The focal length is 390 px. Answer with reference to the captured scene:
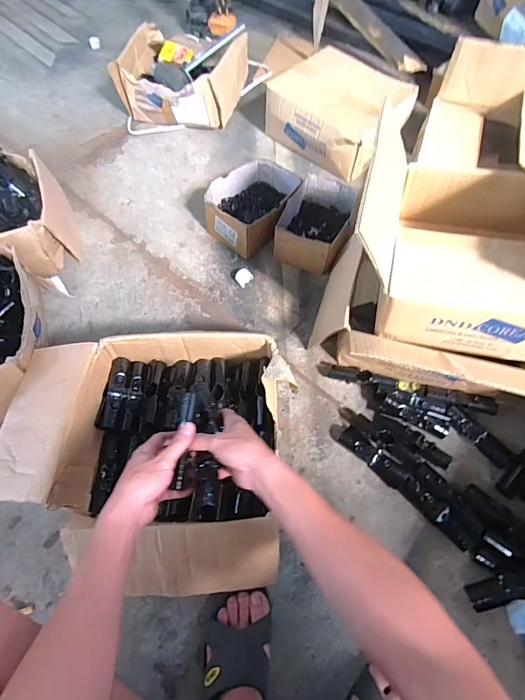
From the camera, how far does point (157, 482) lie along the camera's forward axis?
1.555ft

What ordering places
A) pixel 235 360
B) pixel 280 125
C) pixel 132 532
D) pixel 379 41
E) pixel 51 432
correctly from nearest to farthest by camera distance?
pixel 132 532, pixel 51 432, pixel 235 360, pixel 280 125, pixel 379 41

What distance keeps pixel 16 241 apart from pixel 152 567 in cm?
68.1

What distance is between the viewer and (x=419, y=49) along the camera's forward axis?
1.217m

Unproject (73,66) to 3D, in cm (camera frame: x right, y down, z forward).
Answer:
(-63.8, -95.4, 132.3)

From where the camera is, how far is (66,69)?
132.2cm

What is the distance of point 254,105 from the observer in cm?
118.5

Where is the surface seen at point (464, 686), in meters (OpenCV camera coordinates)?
(0.146, 0.244, 0.284)

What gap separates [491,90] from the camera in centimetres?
93.0

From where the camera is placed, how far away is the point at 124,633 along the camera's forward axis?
1.929 ft

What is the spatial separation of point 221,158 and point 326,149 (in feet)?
0.961

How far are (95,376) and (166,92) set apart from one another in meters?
0.847

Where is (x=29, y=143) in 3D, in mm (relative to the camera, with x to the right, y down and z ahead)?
(-681, -602, 1145)

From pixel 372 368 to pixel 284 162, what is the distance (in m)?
0.652

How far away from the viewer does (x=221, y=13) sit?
126.5 cm

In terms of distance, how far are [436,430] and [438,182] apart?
1.481 feet

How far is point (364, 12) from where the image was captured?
116.6cm

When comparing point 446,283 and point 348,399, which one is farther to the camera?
point 348,399

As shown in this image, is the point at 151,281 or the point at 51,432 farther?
the point at 151,281

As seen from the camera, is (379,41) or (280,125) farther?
(379,41)

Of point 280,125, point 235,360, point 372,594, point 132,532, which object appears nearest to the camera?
point 372,594

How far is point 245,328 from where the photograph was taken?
2.778 feet

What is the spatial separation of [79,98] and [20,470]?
1215mm
